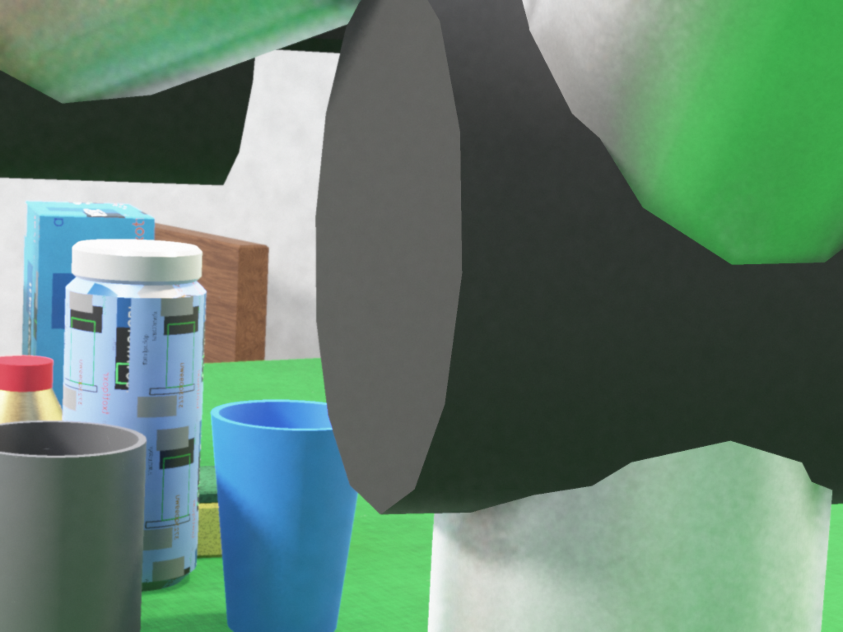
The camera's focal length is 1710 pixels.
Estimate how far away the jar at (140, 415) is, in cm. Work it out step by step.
Real span ~ 6.2 cm
Opposite edges: (62, 413), (201, 417)
Apparent span = sqrt((201 - 62)**2 + (417 - 413)**2) = 139 px
Distance from the camera = focal length * real span / apparent span = 1710 * 6.2 / 139 = 76.3 cm
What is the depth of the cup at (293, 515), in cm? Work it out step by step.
Real span ~ 5.6 cm
Opposite edges: (220, 521), (354, 511)
Apparent span = sqrt((354 - 220)**2 + (521 - 511)**2) = 134 px
Distance from the camera = focal length * real span / apparent span = 1710 * 5.6 / 134 = 71.5 cm
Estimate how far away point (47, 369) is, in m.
0.829
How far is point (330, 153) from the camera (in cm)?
34.9
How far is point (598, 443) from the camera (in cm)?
29.0
